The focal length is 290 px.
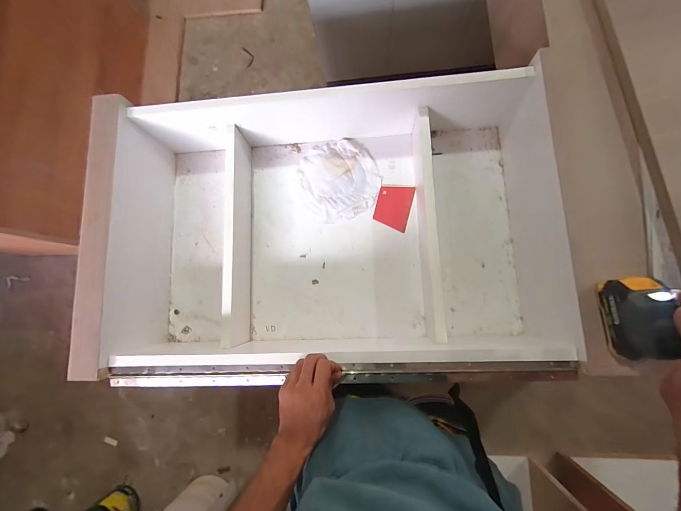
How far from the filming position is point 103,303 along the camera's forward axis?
54.5 centimetres

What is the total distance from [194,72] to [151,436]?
1.624 meters

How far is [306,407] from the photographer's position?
439mm

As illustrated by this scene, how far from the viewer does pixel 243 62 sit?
1.399m

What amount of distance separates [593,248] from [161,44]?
1949mm

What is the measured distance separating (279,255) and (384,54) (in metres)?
0.965

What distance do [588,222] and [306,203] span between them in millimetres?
542

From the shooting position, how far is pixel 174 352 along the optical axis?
0.668 meters

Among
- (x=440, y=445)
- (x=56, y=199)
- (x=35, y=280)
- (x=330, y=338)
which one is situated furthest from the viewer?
(x=35, y=280)

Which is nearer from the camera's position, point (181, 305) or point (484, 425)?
point (181, 305)

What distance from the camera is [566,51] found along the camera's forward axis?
0.509 meters

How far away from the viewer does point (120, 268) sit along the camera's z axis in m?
0.583

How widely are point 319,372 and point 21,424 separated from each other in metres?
1.632

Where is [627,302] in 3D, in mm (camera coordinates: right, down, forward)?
(403, 66, 413)

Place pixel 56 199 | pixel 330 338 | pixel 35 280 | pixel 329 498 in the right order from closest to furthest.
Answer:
pixel 329 498
pixel 330 338
pixel 56 199
pixel 35 280

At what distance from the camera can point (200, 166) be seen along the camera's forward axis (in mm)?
752

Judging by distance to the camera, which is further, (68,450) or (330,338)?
(68,450)

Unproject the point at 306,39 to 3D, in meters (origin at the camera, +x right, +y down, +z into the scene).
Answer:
(-0.153, -0.967, 1.313)

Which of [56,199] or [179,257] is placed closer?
[179,257]

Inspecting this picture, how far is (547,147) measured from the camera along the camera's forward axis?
20.37 inches

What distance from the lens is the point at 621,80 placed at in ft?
1.590

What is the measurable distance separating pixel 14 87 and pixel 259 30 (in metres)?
0.913

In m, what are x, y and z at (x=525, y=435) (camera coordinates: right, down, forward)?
(0.755, 0.736, 1.201)
